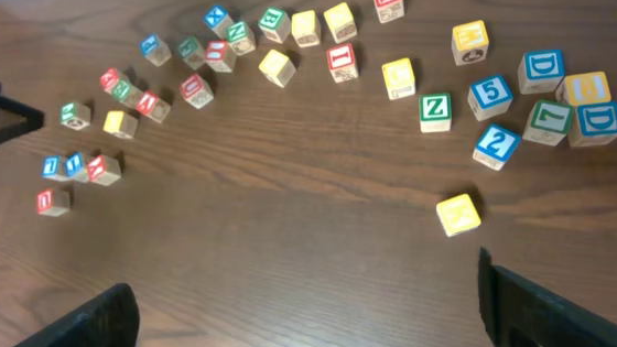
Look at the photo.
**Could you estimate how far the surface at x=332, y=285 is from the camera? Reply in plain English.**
It's about 38.1 cm away.

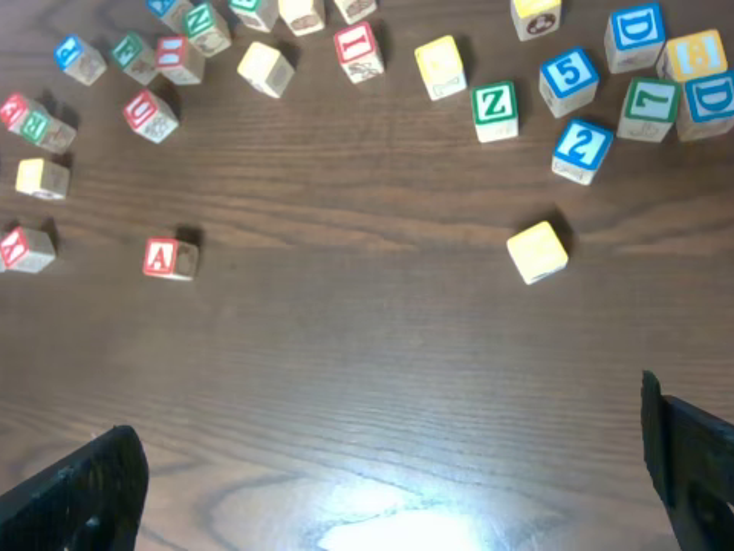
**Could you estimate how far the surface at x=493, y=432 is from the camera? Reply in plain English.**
It's about 34.6 cm away.

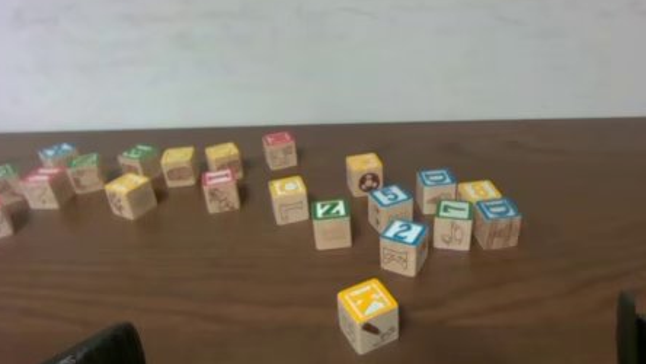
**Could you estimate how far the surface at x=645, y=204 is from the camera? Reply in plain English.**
It's about 41.0 cm away.

